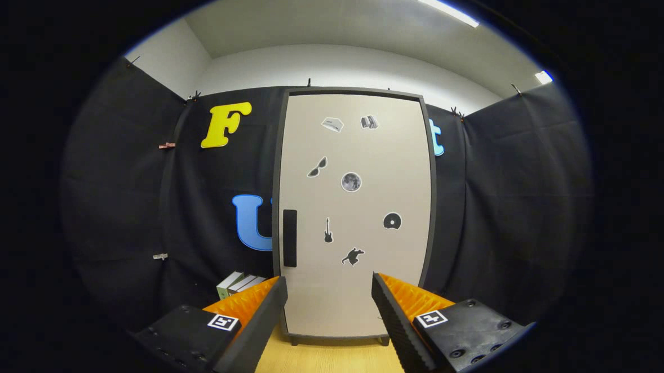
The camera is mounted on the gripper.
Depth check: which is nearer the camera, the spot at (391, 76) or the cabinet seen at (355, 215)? cabinet seen at (355, 215)
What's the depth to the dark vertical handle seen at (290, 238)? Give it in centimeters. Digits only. 39.8
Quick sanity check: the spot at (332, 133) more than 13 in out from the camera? Yes.
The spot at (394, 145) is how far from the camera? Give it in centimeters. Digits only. 41.3
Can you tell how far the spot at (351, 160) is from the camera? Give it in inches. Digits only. 16.2
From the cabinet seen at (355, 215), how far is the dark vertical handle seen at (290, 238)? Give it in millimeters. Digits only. 160
